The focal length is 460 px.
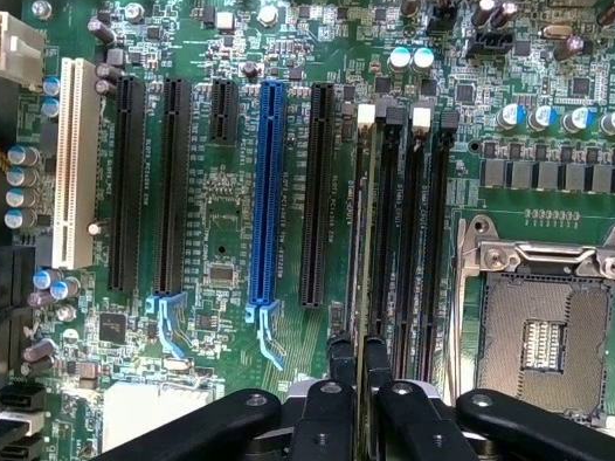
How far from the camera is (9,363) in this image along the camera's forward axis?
19.6cm

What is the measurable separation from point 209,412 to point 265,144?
0.115 meters

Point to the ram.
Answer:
[364, 241]

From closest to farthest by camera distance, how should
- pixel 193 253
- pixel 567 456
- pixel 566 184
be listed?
pixel 567 456, pixel 566 184, pixel 193 253

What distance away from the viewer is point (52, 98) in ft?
0.636

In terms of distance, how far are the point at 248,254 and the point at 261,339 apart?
0.120ft

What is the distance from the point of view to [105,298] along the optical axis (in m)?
0.204

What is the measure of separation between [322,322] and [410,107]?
0.316 ft

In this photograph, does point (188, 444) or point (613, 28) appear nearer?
point (188, 444)

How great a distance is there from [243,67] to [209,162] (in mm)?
42

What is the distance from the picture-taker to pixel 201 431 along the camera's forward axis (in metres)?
0.090

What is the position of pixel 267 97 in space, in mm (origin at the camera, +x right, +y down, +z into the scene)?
(-16, -54, 185)

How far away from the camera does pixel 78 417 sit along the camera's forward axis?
208 millimetres

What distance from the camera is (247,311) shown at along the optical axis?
18.7cm

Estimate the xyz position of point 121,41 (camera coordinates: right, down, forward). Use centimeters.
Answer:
(-8.0, -8.2, 19.8)

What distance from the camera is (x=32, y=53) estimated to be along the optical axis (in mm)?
192

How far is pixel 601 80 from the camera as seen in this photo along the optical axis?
180mm

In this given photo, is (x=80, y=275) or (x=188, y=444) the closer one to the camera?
(x=188, y=444)
